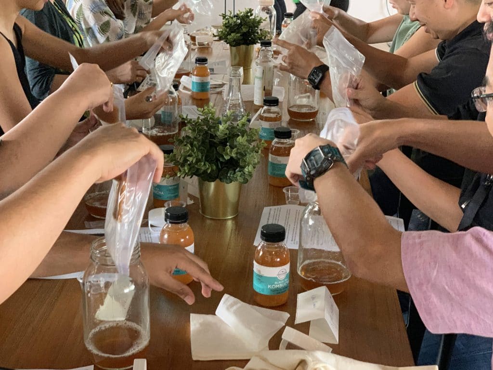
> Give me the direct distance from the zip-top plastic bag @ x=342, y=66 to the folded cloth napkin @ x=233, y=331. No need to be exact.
0.8 metres
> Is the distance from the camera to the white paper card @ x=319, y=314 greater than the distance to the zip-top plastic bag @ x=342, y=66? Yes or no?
no
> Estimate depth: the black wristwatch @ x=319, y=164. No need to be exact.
1.3 metres
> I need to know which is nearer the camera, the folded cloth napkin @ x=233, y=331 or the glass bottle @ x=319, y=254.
the folded cloth napkin
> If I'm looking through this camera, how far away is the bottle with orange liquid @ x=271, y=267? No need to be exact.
1.4 metres
